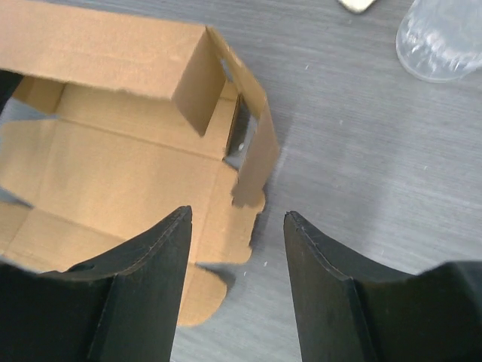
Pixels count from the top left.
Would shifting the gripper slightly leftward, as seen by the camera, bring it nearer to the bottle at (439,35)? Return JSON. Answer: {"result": "no"}
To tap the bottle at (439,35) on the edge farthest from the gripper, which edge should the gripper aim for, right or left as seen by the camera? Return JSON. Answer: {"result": "right"}
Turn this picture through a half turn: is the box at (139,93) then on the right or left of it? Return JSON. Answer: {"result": "right"}
